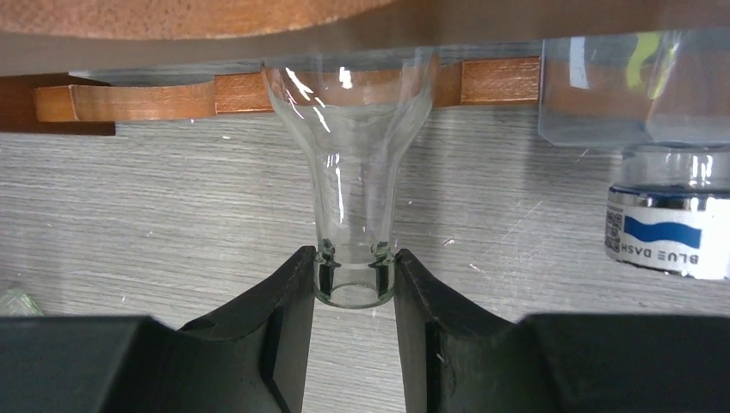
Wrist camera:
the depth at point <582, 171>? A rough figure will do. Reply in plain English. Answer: 16 cm from the camera.
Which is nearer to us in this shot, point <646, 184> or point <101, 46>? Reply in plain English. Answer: point <101, 46>
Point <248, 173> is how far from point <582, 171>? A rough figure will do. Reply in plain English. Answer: Straight line: 16 cm.
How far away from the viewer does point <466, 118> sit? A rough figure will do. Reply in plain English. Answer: The depth is 17 cm.
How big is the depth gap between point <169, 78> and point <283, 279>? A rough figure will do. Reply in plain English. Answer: 9 cm more distance.
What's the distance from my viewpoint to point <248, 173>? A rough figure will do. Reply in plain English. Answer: The depth is 20 cm.
